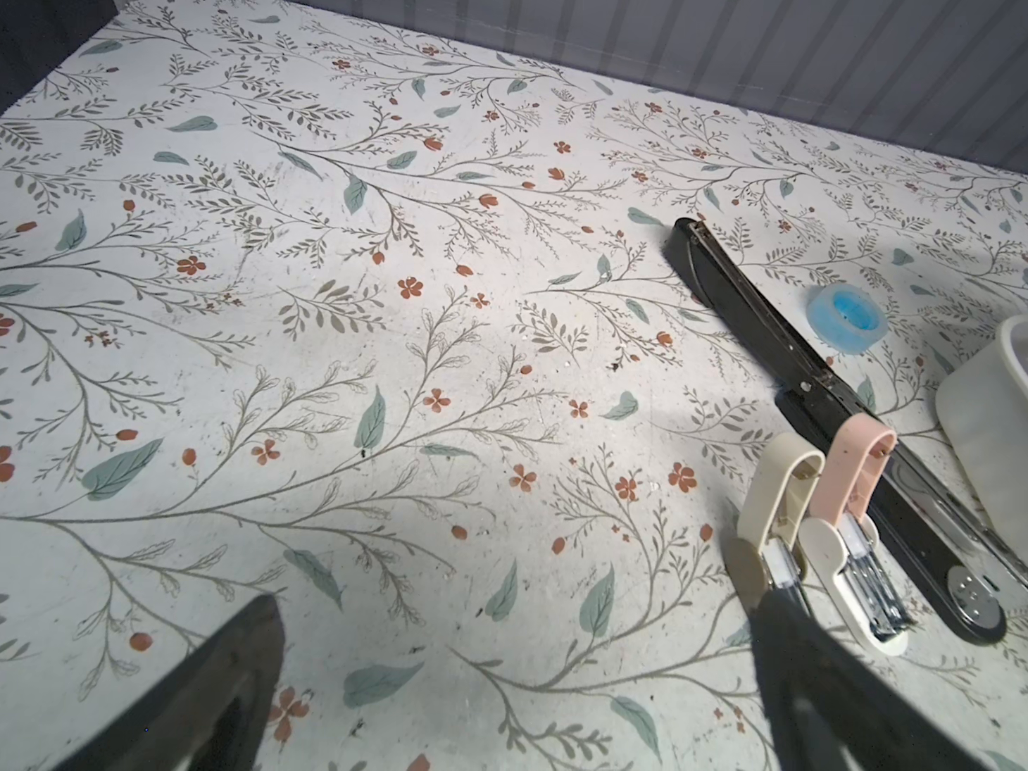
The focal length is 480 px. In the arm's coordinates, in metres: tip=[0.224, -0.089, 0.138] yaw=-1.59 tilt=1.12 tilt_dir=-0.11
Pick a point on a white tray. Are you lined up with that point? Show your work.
White tray: at (1001, 434)
Spot straight below the gripper: (453, 680)
Gap right in the picture ≈ 0.321 m
Gap up in the picture ≈ 0.116 m
Picture right, in the arm's axes = (cos(yaw), sin(yaw)) = (cos(-1.59), sin(-1.59)) = (-0.019, -1.000)
Picture up, in the arm's axes = (-sin(yaw), cos(yaw)) = (1.000, -0.019)
Move = gap right * picture right + gap up * picture up = 0.321 * (-0.019, -1.000) + 0.116 * (1.000, -0.019) = (0.110, -0.323) m
Target = tip + move = (0.224, -0.089) + (0.110, -0.323) = (0.334, -0.412) m
Length of the move = sqrt(0.110^2 + (-0.323)^2) = 0.341 m
Lined up (within 0.02 m)? 0.341 >= 0.02, so no
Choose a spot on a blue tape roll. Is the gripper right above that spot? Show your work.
Blue tape roll: at (846, 317)
Spot straight below the gripper: (453, 680)
Gap right in the picture ≈ 0.291 m
Gap up in the picture ≈ 0.225 m
Picture right, in the arm's axes = (cos(yaw), sin(yaw)) = (cos(-1.59), sin(-1.59)) = (-0.019, -1.000)
Picture up, in the arm's axes = (-sin(yaw), cos(yaw)) = (1.000, -0.019)
Move = gap right * picture right + gap up * picture up = 0.291 * (-0.019, -1.000) + 0.225 * (1.000, -0.019) = (0.219, -0.295) m
Target = tip + move = (0.224, -0.089) + (0.219, -0.295) = (0.443, -0.384) m
Length of the move = sqrt(0.219^2 + (-0.295)^2) = 0.367 m
Lined up (within 0.02 m)? 0.367 >= 0.02, so no
